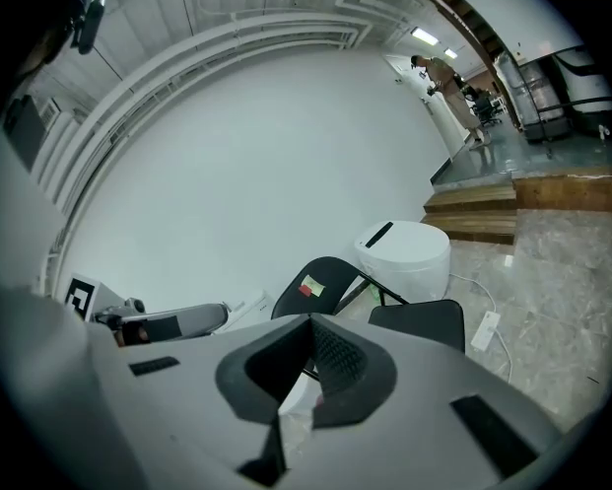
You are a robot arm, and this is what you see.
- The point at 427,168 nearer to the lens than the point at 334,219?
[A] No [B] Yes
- [A] No
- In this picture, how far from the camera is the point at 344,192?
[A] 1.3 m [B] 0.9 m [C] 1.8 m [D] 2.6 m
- [A] 1.3 m
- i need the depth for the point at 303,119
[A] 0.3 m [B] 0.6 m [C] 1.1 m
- [C] 1.1 m
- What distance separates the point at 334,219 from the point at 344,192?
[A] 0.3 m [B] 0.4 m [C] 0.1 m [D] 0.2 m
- [A] 0.3 m
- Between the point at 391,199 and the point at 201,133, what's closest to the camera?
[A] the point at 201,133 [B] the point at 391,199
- [A] the point at 201,133
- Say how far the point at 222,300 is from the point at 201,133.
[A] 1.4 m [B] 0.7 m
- [A] 1.4 m
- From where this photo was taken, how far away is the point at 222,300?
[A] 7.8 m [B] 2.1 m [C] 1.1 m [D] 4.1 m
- [C] 1.1 m
